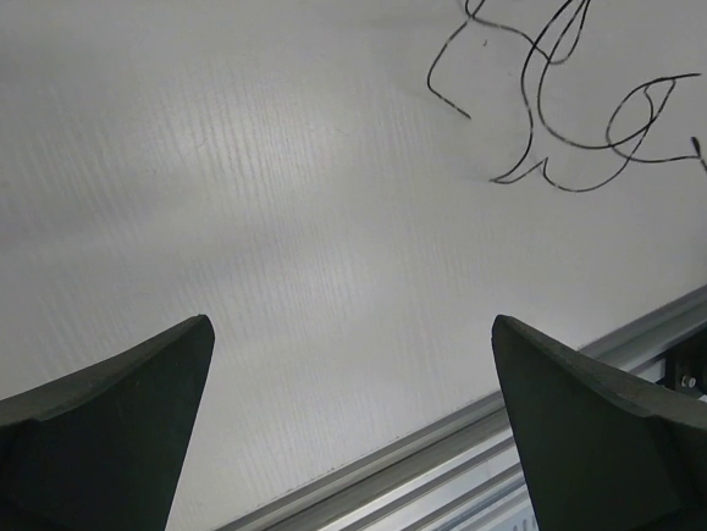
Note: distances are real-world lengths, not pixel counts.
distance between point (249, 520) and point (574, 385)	10.6 in
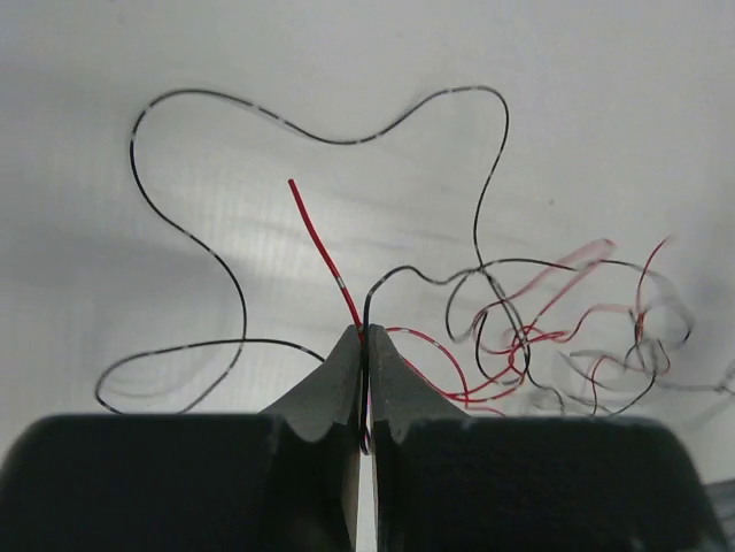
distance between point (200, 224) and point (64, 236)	2.1 in
